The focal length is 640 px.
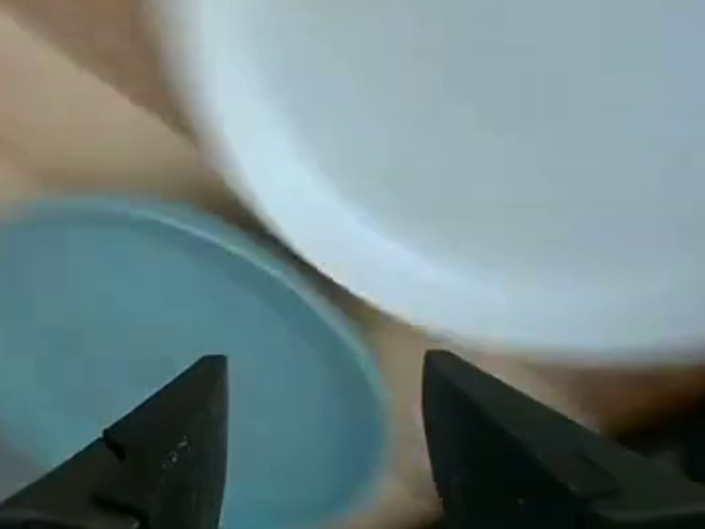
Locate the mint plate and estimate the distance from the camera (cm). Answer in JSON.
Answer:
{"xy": [140, 339], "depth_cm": 23.5}

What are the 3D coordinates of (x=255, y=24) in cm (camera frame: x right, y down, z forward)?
(-2.4, -5.8, 15.2)

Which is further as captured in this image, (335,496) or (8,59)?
(335,496)

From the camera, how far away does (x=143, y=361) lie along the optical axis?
9.52 inches

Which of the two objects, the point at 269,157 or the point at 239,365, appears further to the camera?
the point at 239,365

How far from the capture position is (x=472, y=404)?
8.7 cm

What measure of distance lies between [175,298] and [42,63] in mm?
87

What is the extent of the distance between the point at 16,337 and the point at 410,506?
0.172 m

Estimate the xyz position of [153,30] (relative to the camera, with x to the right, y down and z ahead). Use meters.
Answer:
(-0.055, -0.064, 0.169)

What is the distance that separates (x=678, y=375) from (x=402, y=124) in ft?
0.334

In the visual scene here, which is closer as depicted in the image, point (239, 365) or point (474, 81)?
point (474, 81)

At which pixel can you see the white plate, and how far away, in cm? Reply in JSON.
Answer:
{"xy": [510, 114], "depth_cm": 16.0}

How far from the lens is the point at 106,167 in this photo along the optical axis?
0.196 meters

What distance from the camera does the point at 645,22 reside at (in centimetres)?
14.4

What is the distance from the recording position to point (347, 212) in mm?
178

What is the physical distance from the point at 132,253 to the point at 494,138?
123mm

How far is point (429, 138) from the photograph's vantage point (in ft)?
0.545

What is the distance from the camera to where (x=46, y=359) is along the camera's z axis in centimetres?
25.0

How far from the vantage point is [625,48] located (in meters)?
0.148
